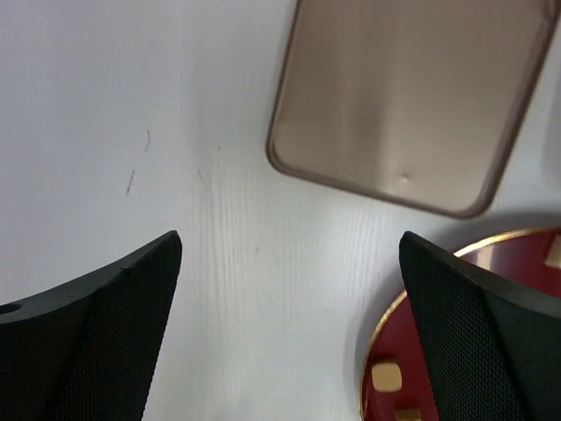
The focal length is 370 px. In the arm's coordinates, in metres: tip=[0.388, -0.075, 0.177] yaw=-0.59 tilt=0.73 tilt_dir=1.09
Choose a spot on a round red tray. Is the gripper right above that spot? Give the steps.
Round red tray: pixel (514, 254)
Going straight down, the gripper lands at: (310, 191)
Gap right in the picture ~ 0.167 m
Gap up in the picture ~ -0.050 m
Picture right, in the arm's axes = (cos(yaw), sin(yaw)) = (cos(-0.59), sin(-0.59)) = (0.831, -0.556)
Picture up, in the arm's axes = (-sin(yaw), cos(yaw)) = (0.556, 0.831)
Move = gap right * picture right + gap up * picture up = 0.167 * (0.831, -0.556) + (-0.050) * (0.556, 0.831) = (0.111, -0.134) m
New position = tip + move = (0.388, -0.075) + (0.111, -0.134) = (0.499, -0.209) m
Length of the move = sqrt(0.111**2 + (-0.134)**2) = 0.174 m
Lined up (within 0.02 m)? 0.174 >= 0.02, so no
